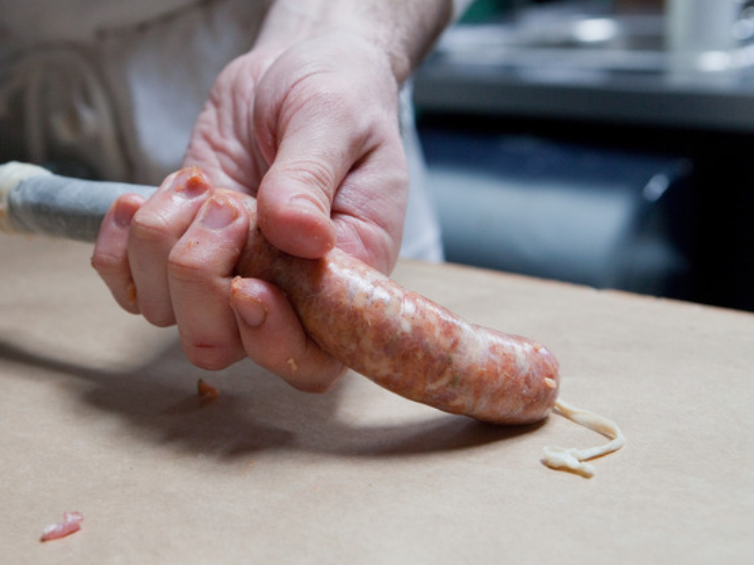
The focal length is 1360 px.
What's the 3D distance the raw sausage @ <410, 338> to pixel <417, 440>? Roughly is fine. approximately 5 cm
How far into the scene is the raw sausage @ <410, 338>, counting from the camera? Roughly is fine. approximately 47 cm
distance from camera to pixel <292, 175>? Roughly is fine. approximately 48 cm
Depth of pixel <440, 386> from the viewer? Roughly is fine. approximately 47 cm
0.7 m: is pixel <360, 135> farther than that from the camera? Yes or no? no
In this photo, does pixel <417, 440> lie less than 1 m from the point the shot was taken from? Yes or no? yes
